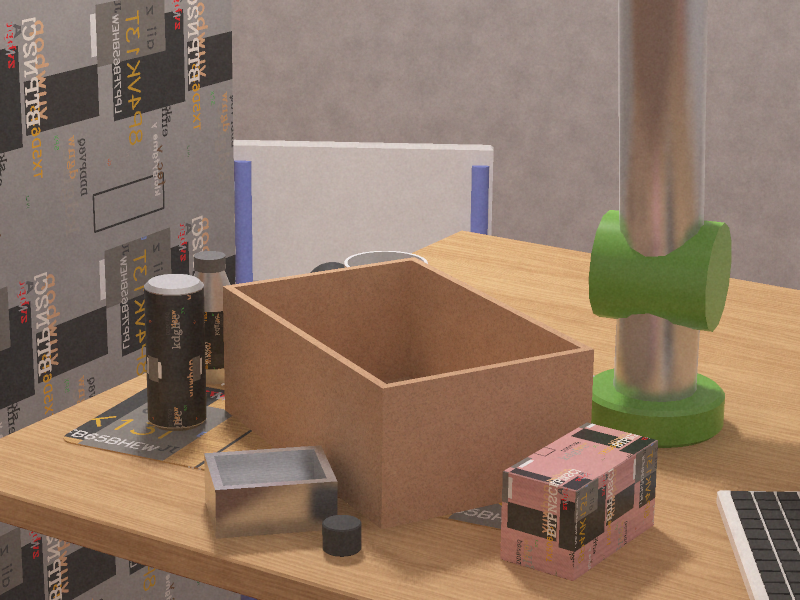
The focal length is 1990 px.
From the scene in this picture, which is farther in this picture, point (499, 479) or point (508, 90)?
point (508, 90)

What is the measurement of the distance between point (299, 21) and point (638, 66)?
2998mm

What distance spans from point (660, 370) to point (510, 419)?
0.201 meters

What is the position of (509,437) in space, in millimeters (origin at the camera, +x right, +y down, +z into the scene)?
(90, 113, 1631)

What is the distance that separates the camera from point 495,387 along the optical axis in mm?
1610

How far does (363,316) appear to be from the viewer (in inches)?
73.96

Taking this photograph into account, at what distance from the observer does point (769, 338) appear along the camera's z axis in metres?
2.057

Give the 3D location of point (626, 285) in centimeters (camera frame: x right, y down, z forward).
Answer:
(19.8, -1.3, 174.0)

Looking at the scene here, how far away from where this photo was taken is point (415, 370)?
1.913 m

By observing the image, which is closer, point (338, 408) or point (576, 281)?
point (338, 408)

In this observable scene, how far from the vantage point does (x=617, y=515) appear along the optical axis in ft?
5.084

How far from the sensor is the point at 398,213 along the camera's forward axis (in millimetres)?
3199

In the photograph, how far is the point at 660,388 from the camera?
1.770 metres

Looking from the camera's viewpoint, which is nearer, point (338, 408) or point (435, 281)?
point (338, 408)

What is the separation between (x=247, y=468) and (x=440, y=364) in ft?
0.965

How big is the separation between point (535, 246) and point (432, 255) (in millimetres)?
130

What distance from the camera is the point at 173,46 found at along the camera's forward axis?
2.459 m
